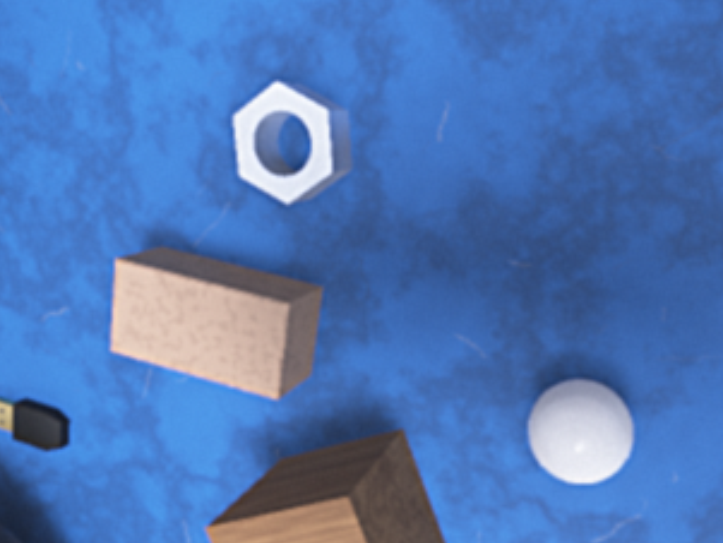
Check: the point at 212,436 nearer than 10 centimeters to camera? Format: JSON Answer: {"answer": false}
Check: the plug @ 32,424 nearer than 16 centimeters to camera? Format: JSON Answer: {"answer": false}
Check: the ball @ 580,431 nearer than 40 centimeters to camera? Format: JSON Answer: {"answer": true}
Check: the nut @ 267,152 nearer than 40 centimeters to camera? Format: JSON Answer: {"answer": true}
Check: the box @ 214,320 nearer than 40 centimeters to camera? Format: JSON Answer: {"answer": true}
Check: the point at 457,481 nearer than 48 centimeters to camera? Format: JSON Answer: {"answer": true}
